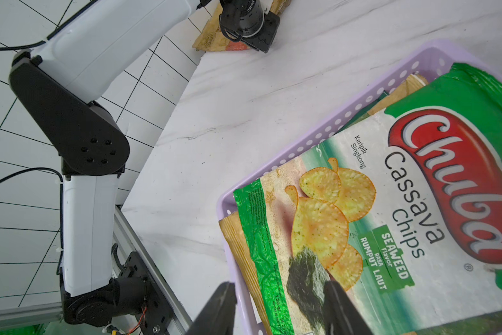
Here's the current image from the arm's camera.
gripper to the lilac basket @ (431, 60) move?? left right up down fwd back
17.1 centimetres right, then 8.2 centimetres up, then 20.9 centimetres forward
